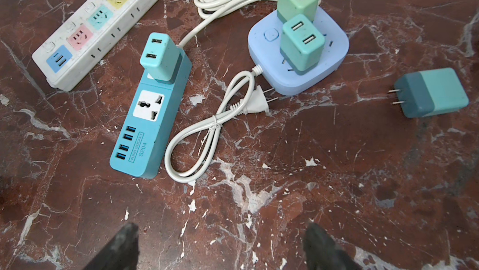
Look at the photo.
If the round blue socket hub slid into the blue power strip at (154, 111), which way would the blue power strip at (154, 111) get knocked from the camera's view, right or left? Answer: Left.
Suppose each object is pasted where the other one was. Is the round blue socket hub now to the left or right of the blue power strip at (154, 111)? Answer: Left.
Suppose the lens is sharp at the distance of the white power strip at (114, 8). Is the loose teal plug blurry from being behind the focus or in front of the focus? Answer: In front of the focus.
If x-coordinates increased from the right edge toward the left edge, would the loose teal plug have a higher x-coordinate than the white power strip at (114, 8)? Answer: No.
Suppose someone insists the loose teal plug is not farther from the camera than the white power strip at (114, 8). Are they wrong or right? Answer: Right.
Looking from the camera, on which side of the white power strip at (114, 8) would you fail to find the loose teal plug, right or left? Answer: Left.
